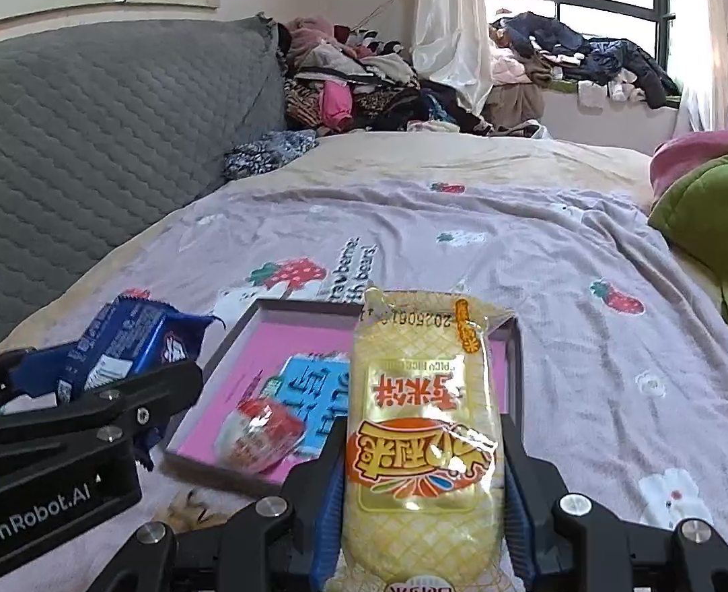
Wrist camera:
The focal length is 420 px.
The depth at the spot at pixel column 243, row 127 is 1357 mm.
The depth at the yellow rice cracker packet at column 422, row 456 is 91 mm.
The depth at the blue card at column 311, row 403 is 381 mm.
The depth at the spot at pixel column 272, row 559 is 66 mm.
